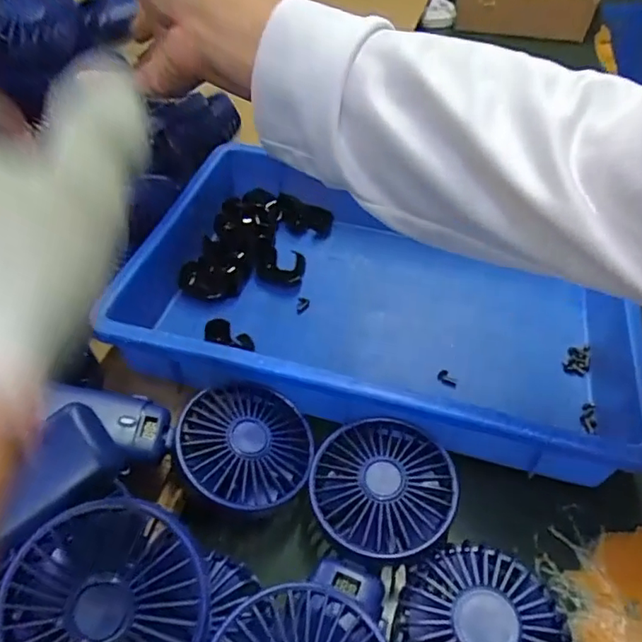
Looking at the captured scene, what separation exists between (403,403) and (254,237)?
0.223m

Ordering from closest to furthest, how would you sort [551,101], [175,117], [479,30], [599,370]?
[551,101]
[599,370]
[175,117]
[479,30]

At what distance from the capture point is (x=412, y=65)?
0.934 feet

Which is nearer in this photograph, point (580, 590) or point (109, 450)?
point (109, 450)

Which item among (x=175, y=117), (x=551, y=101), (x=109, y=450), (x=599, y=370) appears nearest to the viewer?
(x=551, y=101)

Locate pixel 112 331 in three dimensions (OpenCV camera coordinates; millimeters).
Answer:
(-139, 7, 365)

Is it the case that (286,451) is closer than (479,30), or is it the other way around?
(286,451)

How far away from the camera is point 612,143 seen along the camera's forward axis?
0.233 metres

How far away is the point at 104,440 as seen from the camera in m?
0.288

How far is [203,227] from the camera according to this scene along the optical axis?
51.0 centimetres

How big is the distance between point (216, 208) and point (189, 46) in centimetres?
18.6

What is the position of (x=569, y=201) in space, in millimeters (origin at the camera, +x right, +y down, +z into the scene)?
(106, -51, 235)

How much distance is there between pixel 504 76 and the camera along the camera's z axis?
0.887 feet

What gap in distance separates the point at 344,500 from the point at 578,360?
9.00 inches

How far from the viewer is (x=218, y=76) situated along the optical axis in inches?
13.92

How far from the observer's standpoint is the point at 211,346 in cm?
35.7

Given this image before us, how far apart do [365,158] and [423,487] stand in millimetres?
195

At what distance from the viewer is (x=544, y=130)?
9.81 inches

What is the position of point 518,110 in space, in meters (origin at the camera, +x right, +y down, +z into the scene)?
(0.092, -0.098, 0.257)

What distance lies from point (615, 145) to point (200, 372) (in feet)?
0.891

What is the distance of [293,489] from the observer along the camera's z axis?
33.4cm

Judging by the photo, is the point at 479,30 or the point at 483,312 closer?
the point at 483,312

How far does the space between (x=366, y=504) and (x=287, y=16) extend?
0.283 meters
